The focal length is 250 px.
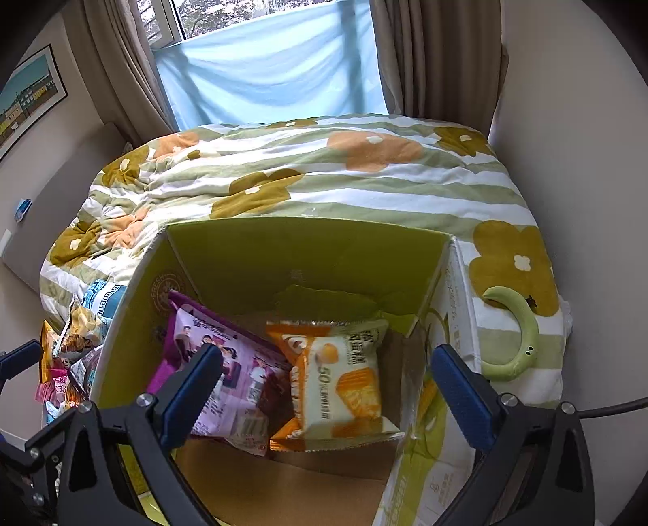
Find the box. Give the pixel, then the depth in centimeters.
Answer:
[308, 251], 19.8 centimeters

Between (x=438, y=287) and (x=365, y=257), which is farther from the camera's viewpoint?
(x=365, y=257)

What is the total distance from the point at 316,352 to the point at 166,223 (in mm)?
779

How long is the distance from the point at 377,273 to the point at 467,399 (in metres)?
0.138

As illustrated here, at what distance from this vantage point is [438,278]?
17.2 centimetres

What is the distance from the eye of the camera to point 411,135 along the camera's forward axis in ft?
2.512

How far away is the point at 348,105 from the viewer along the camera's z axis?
1.066 meters

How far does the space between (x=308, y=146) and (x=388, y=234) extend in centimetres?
70.0

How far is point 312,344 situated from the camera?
198 millimetres

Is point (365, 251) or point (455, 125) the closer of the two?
point (365, 251)

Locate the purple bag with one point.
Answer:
[227,364]

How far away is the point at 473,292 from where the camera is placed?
1.426ft

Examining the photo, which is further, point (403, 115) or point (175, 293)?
point (403, 115)

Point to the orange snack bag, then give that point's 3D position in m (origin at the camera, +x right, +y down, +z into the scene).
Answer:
(344, 380), at (0.015, 0.079, 0.176)

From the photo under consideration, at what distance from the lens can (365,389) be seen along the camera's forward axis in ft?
0.562

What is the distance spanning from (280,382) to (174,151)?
1.221m

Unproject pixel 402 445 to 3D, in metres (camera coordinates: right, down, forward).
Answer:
(0.067, 0.145, 0.169)

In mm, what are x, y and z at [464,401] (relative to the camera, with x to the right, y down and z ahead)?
(52, 46, 72)

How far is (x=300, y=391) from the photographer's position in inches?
6.91

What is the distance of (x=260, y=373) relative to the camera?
0.186m
